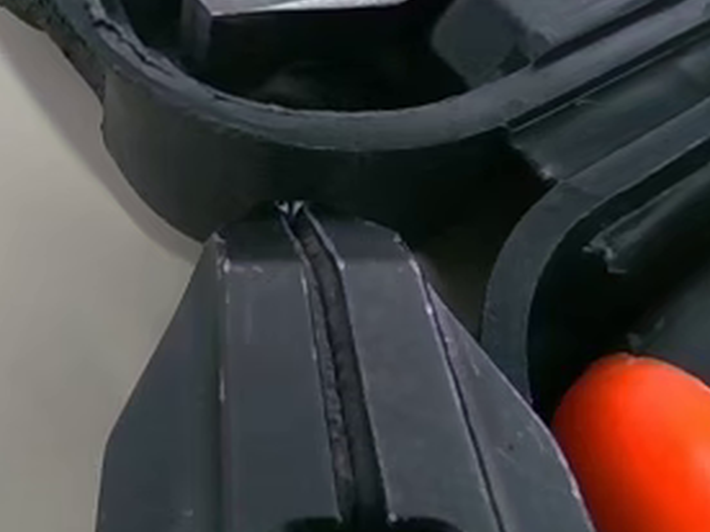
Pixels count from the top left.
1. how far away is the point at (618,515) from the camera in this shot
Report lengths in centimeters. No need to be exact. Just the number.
9
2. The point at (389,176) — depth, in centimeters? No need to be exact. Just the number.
9
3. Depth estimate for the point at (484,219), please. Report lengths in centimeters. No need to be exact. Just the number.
10
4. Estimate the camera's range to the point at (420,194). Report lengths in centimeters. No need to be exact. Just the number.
9
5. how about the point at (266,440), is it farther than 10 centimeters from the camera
No
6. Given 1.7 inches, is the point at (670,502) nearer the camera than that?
No
